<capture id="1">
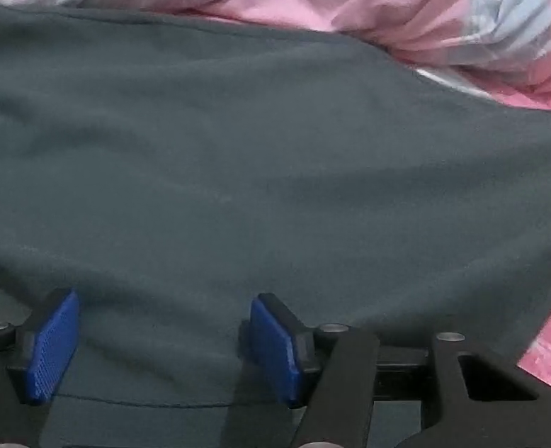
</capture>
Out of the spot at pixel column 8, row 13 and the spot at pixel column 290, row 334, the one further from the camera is the spot at pixel column 8, row 13.
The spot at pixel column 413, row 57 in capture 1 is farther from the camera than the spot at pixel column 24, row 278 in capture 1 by 313 mm.
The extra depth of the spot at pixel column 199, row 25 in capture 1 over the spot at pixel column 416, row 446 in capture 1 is 277 mm.
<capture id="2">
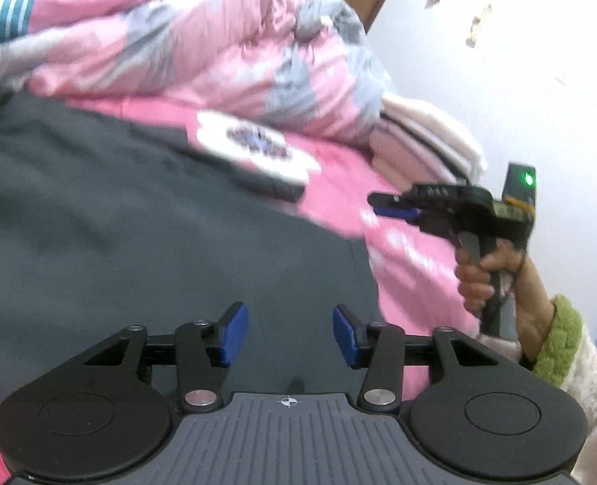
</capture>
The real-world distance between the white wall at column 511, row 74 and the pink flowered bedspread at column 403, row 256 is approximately 1502 mm.
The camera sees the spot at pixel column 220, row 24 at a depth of 488 mm.
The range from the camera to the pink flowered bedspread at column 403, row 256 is 390 mm.
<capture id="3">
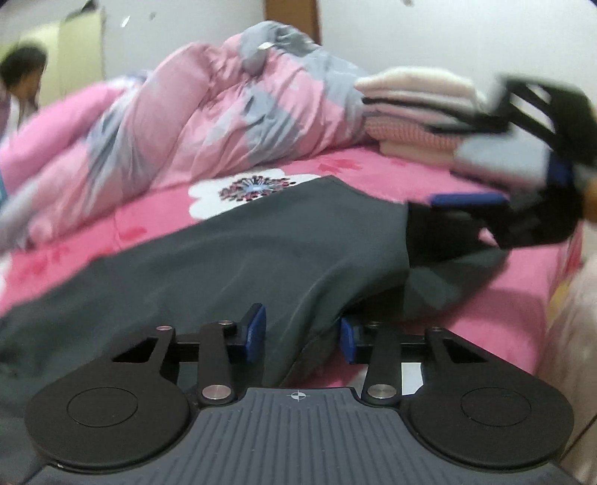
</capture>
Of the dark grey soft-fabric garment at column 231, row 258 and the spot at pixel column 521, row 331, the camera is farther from the dark grey soft-fabric garment at column 231, row 258.
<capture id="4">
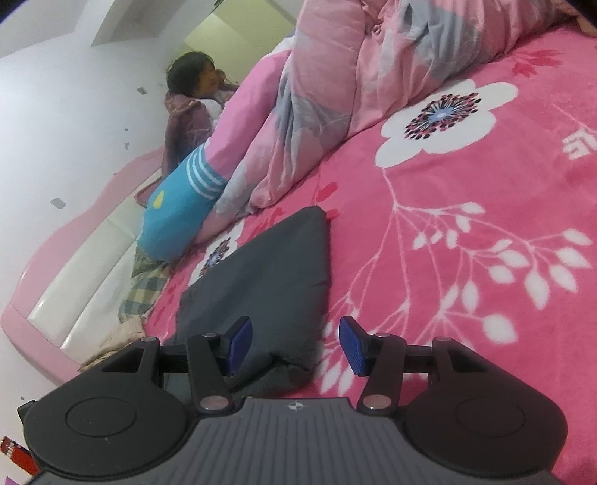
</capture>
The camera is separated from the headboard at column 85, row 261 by 963 mm.
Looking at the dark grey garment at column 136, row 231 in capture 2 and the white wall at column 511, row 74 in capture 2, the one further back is the white wall.
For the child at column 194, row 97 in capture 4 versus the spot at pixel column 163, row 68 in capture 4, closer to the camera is the child at column 194, row 97 in capture 4.
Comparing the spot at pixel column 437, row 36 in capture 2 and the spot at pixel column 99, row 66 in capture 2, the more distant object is the spot at pixel column 437, row 36 in capture 2.
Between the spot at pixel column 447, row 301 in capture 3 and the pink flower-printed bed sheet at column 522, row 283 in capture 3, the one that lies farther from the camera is the pink flower-printed bed sheet at column 522, row 283 in capture 3.
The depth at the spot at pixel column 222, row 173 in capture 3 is 542 mm.
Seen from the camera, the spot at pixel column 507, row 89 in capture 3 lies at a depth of 120 mm.
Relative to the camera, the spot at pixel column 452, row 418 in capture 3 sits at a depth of 47 mm.
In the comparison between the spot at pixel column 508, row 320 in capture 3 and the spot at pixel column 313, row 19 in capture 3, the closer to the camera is the spot at pixel column 508, row 320 in capture 3.
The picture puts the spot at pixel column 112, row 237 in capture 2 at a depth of 181 mm.
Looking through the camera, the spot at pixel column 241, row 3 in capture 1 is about 400 mm away.
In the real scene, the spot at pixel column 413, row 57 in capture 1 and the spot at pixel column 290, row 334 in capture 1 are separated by 398 mm, point to point.
